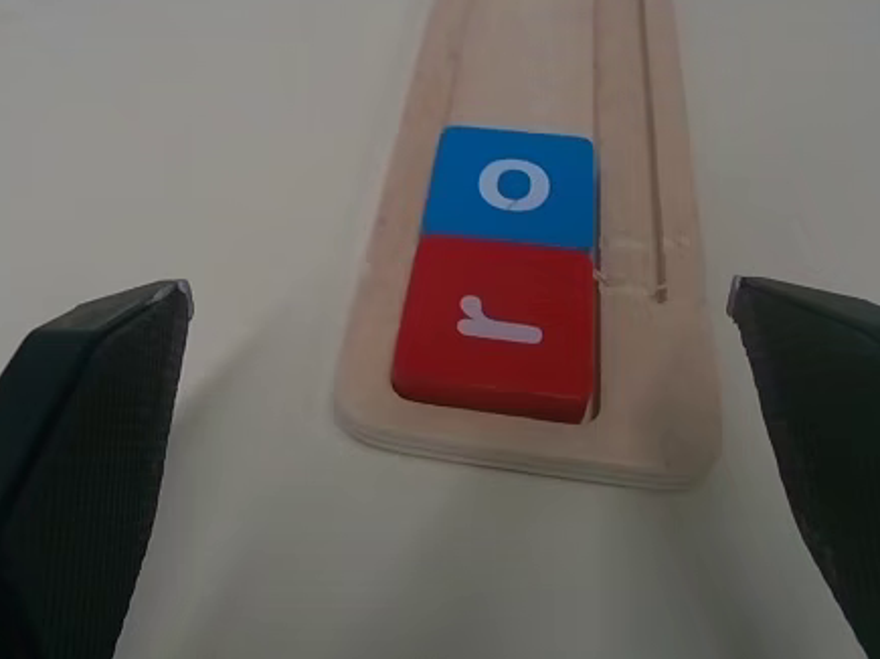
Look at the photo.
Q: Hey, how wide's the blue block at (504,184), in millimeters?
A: The blue block at (504,184): about 31 mm.
